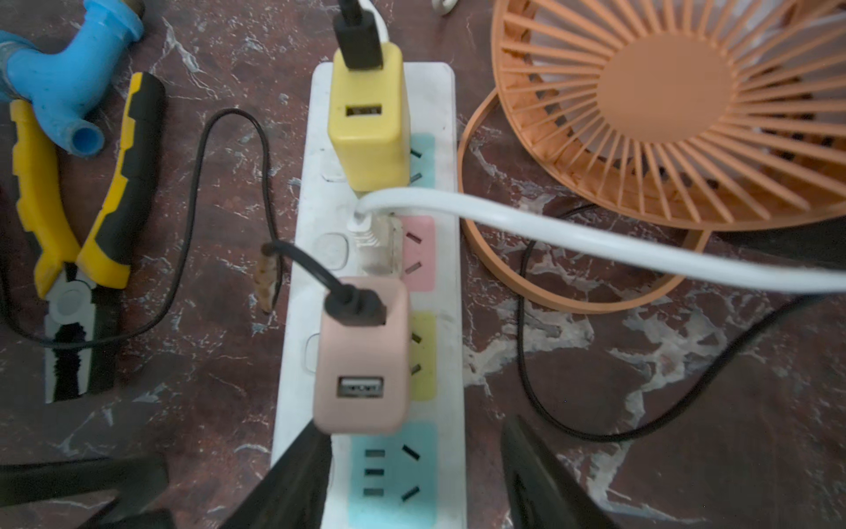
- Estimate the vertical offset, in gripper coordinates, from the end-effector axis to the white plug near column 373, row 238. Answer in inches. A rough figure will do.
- It's 2 in up in the gripper's frame.
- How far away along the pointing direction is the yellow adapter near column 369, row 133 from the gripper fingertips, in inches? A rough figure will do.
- Looks like 2 in.
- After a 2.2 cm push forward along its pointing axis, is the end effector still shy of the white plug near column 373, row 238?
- Yes
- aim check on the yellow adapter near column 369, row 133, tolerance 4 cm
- No
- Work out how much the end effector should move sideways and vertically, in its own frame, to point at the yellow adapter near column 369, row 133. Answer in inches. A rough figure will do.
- You'd move 1 in left and 3 in up.
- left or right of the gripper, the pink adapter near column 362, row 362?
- From what I can see, left.
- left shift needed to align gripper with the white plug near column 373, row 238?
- Yes
